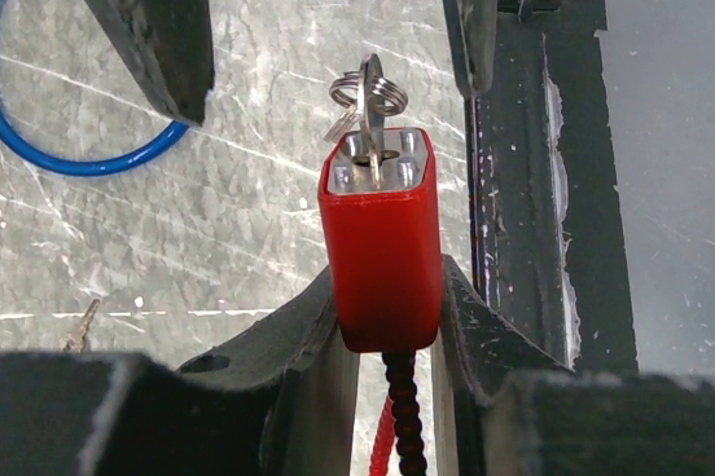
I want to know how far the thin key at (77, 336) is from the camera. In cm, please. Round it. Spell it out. Forty-one centimetres
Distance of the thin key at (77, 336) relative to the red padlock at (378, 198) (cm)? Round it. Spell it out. Forty-two centimetres
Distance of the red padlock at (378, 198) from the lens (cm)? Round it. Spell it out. Nine centimetres
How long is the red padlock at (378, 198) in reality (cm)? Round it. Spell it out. Three centimetres
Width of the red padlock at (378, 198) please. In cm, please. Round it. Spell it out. Two centimetres
